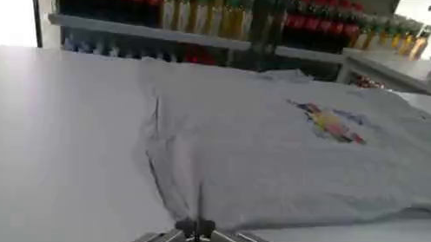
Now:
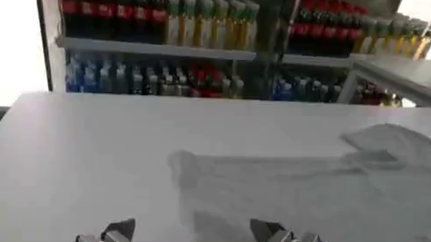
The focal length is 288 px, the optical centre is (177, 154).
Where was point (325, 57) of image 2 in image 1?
[319, 51]
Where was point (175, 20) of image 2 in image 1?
[170, 3]
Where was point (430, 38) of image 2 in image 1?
[425, 39]
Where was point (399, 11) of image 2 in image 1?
[397, 12]
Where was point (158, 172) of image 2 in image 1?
[123, 116]
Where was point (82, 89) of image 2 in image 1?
hidden
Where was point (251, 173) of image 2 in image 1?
[219, 125]
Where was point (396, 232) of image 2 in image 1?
[358, 182]
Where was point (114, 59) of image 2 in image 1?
[107, 41]
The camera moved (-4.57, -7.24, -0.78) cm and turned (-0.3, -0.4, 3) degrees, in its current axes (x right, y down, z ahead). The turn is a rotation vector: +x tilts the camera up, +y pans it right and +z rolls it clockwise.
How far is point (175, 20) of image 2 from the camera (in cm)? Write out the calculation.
Same point in image 1: (170, 3)
Lens distortion: small
Corrected for the turn = (170, 3) rotated by (0.3, 0.4, -3) degrees = (164, 2)
Shift in y = 2 - 20 = -18 px
Pixels from centre = 2 - 154 = -152 px
Depth = (focal length * move down - pixels from centre * move ahead) / shift = (288 * (-7.24) - (-152) * (-0.78)) / (-18) = (-2085.12 - 118.56) / (-18) = -2203.68 / (-18) = 122.4 cm
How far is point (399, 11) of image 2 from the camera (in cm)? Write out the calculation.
Same point in image 1: (397, 12)
Lens distortion: small
Corrected for the turn = (397, 12) rotated by (0.3, 0.4, -3) degrees = (393, -2)
Shift in y = -2 - 11 = -13 px
Pixels from centre = -2 - 154 = -156 px
Depth = (focal length * move down - pixels from centre * move ahead) / shift = (288 * (-7.24) - (-156) * (-0.78)) / (-13) = (-2085.12 - 121.68) / (-13) = -2206.8 / (-13) = 169.8 cm
